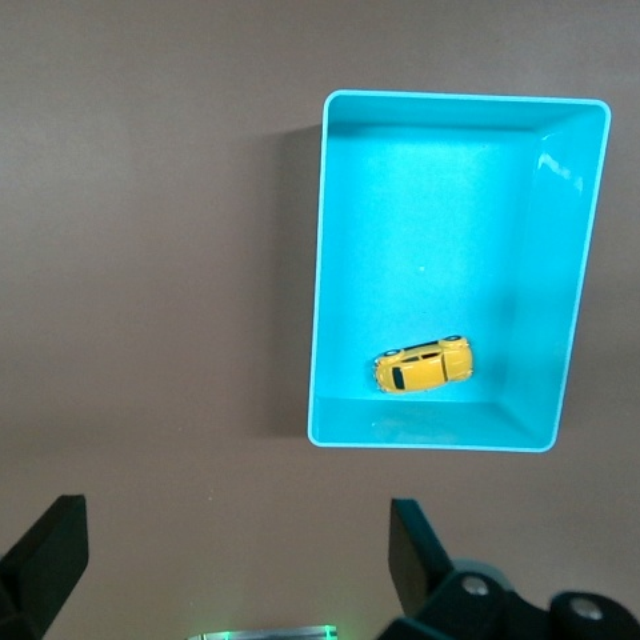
I need to move sideways to line up with the yellow beetle car at pixel (427, 366), and the move is 0.173 meters to the right.
In the gripper's forward direction, the gap from the tips to the yellow beetle car at pixel (427, 366) measures 0.383 meters.
